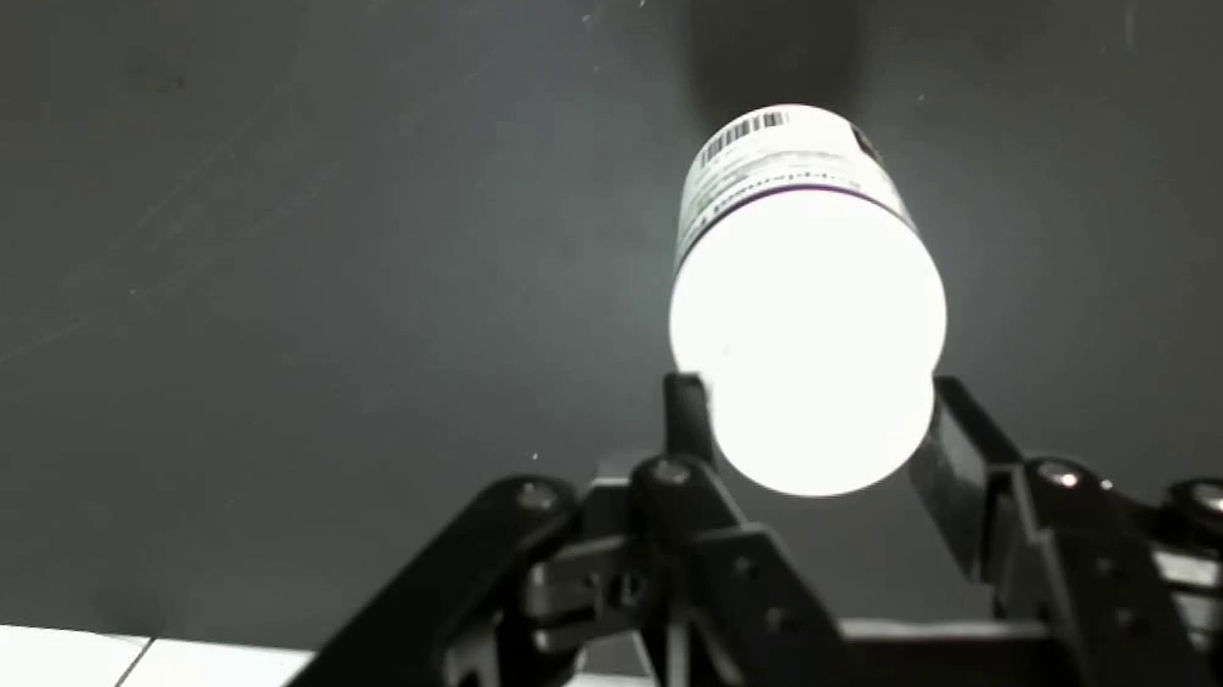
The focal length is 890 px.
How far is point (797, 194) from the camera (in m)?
0.169
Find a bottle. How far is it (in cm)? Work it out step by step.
Pixel: (809, 277)
Opposite edges: (676, 369), (922, 240)
Apparent span = √((922 − 676)² + (369 − 240)²) = 278 px
Actual span ≈ 5.3 cm
Distance from the camera = focal length × actual span ÷ apparent span = 890 × 5.3 ÷ 278 = 17.0 cm
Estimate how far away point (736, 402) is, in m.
0.163
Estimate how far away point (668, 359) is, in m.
0.339
